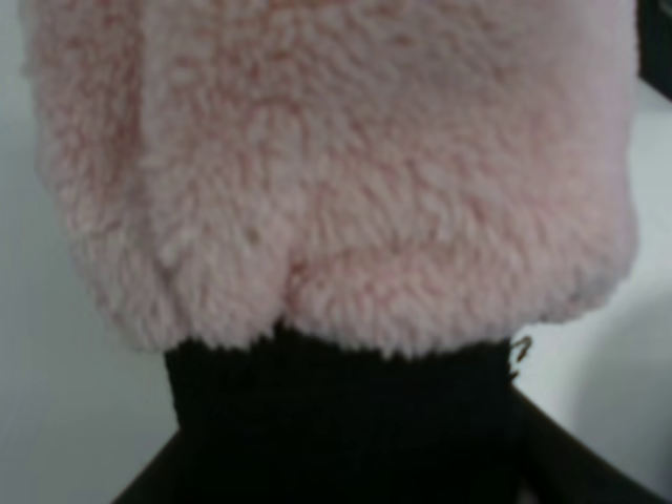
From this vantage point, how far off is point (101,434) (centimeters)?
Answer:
18.3
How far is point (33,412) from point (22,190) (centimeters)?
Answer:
6.5
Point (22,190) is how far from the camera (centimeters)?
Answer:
19.2
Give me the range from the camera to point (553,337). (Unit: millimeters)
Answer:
216
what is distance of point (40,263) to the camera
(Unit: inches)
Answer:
7.5
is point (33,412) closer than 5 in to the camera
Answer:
No.
